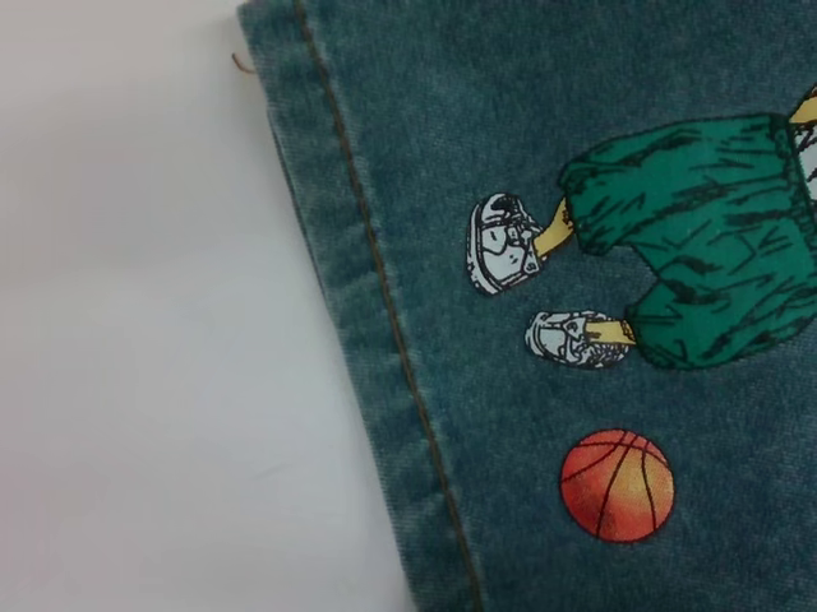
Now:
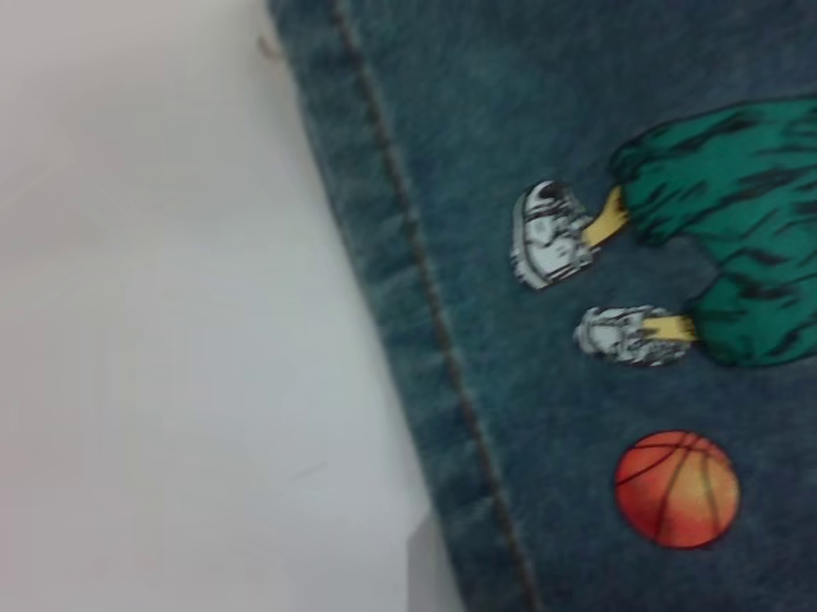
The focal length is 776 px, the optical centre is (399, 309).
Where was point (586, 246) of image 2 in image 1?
[535, 254]
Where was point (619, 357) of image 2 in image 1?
[564, 359]
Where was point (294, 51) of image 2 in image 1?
[264, 65]
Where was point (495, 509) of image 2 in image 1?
[446, 505]
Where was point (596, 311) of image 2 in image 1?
[544, 316]
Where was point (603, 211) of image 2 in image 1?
[551, 221]
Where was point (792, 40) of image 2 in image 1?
[726, 67]
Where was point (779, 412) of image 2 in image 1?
[713, 413]
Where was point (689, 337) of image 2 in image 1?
[628, 340]
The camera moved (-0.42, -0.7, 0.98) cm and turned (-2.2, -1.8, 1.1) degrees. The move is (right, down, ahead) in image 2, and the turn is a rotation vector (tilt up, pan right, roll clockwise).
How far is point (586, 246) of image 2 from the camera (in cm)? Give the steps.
Match in image 1: (535, 254)
Lens distortion: small
Corrected for the turn = (535, 254) rotated by (2.2, 1.8, -1.1) degrees = (559, 221)
Parallax in x = 559 - 586 = -27 px
Pixels from centre = 559 - 399 = 160 px
Depth = (focal length × move right - pixels from centre × move ahead) / parallax = (776 × (-0.42) - 160 × 0.98) / (-27) = (-325.92 - 156.8) / (-27) = -482.72 / (-27) = 17.9 cm
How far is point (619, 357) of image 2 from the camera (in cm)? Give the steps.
Match in image 1: (564, 359)
Lens distortion: small
Corrected for the turn = (564, 359) rotated by (2.2, 1.8, -1.1) degrees = (590, 326)
Parallax in y = 326 - 357 = -31 px
Pixels from centre = 326 - 309 = 17 px
Depth = (focal length × move down - pixels from centre × move ahead) / parallax = (776 × (-0.7) - 17 × 0.98) / (-31) = (-543.2 - 16.66) / (-31) = -559.86 / (-31) = 18.1 cm
